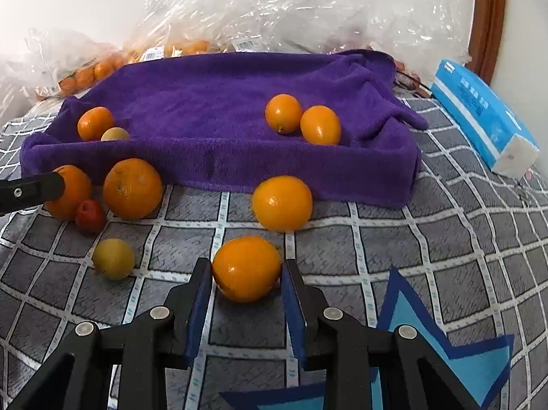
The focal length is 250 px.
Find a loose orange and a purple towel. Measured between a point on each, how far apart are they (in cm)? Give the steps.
Loose orange: at (245, 282), depth ≈ 10.6 cm
Purple towel: at (199, 95), depth ≈ 27.2 cm
Offset across the image ≈ 16.8 cm
Depth offset = 27.2 - 10.6 = 16.6 cm
Straight-line distance = sqrt(offset across the image^2 + depth offset^2) = sqrt(16.8^2 + 16.6^2) = 23.6 cm
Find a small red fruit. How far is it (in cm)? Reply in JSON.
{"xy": [89, 214], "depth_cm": 14.7}
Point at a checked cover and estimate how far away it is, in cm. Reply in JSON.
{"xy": [445, 229], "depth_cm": 12.9}
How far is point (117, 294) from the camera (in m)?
0.123
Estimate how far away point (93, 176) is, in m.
0.179
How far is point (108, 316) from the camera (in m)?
0.113
